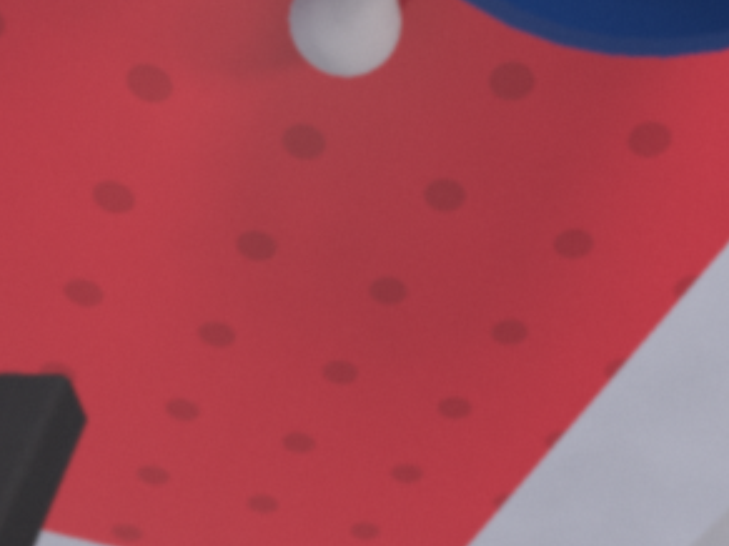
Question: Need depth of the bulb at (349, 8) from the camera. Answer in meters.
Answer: around 0.195 meters

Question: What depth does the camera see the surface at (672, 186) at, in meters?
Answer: around 0.244 meters

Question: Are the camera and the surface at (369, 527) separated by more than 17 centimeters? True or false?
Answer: true

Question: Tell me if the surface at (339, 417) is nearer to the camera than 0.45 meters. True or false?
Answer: true

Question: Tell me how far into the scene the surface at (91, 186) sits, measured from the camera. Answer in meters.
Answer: around 0.265 meters

